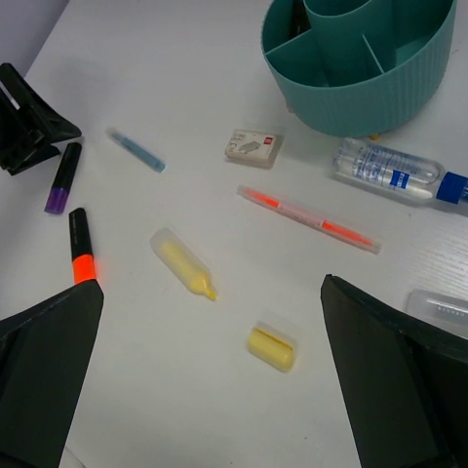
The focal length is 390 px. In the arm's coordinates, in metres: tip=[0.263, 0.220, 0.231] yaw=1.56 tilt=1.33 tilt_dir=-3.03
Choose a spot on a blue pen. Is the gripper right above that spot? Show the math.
Blue pen: at (117, 136)
Spot straight below the gripper: (328, 351)
Error right in the image: about -0.241 m
Error up in the image: about 0.290 m
Image right, in the arm's axes = (cos(yaw), sin(yaw)) = (cos(1.56), sin(1.56)) = (0.011, 1.000)
Image up, in the arm's axes = (-sin(yaw), cos(yaw)) = (-1.000, 0.011)
Move = error right * image right + error up * image up = -0.241 * (0.011, 1.000) + 0.290 * (-1.000, 0.011) = (-0.293, -0.238) m
New position = tip + move = (0.263, 0.220) + (-0.293, -0.238) = (-0.030, -0.018) m
Length of the move = sqrt((-0.293)^2 + (-0.238)^2) = 0.377 m
Lined up (within 0.02 m)? 0.377 >= 0.02, so no
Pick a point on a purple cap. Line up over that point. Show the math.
Purple cap: at (58, 195)
Spot straight below the gripper: (328, 351)
Error right in the image: about -0.322 m
Error up in the image: about 0.218 m
Image right, in the arm's axes = (cos(yaw), sin(yaw)) = (cos(1.56), sin(1.56)) = (0.011, 1.000)
Image up, in the arm's axes = (-sin(yaw), cos(yaw)) = (-1.000, 0.011)
Move = error right * image right + error up * image up = -0.322 * (0.011, 1.000) + 0.218 * (-1.000, 0.011) = (-0.222, -0.320) m
New position = tip + move = (0.263, 0.220) + (-0.222, -0.320) = (0.041, -0.100) m
Length of the move = sqrt((-0.222)^2 + (-0.320)^2) = 0.389 m
Lined up already (within 0.02 m)? 0.389 >= 0.02, so no
